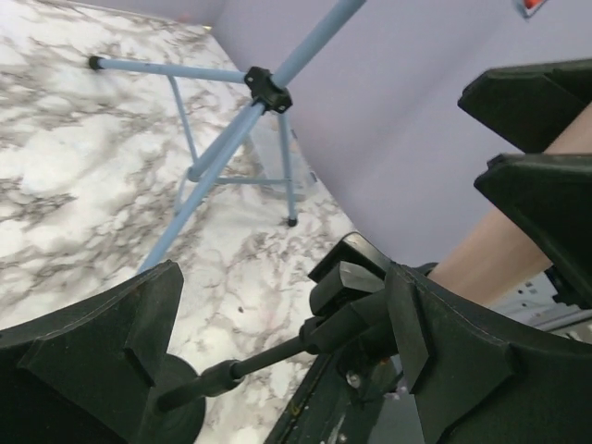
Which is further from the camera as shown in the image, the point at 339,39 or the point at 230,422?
the point at 339,39

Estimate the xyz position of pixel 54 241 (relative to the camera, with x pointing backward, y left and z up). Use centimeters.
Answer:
(-38.9, 26.6, -1.7)

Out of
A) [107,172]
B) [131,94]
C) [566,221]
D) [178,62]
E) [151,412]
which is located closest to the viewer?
[566,221]

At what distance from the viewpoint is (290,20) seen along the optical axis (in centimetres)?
82.1

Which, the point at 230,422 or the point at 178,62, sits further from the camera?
the point at 178,62

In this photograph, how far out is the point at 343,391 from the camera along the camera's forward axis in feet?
1.914

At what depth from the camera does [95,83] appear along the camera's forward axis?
54.5 cm

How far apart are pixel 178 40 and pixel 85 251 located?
21.87 inches

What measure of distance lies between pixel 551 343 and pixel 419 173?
2.601ft

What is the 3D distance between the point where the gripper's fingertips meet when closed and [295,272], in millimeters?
507

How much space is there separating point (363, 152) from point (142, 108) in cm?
48.8

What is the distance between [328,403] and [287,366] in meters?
0.093

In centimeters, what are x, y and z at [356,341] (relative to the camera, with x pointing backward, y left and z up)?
(-65.9, -10.5, -21.0)

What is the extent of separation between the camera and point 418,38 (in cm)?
72.2

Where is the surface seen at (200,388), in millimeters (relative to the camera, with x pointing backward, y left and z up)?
(-315, 86, -142)

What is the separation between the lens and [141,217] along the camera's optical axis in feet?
1.586

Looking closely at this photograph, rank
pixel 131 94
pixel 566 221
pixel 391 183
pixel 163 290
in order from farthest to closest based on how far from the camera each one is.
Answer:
pixel 391 183
pixel 131 94
pixel 163 290
pixel 566 221

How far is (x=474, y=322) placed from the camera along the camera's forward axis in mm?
85

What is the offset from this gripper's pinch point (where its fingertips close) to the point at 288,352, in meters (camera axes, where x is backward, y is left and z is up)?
(-0.109, 0.001, -0.071)

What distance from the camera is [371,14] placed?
2.437ft

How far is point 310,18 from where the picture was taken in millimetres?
800

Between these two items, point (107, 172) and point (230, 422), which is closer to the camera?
point (230, 422)

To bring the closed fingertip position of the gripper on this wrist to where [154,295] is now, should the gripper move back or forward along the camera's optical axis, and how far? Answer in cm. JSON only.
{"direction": "back", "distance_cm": 2.7}

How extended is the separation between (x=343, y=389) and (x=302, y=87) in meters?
0.663

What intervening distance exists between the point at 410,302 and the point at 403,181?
757 millimetres

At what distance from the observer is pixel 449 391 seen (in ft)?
0.299

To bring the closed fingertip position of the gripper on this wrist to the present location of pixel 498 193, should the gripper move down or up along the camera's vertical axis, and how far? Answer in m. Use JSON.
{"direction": "up", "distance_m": 0.029}
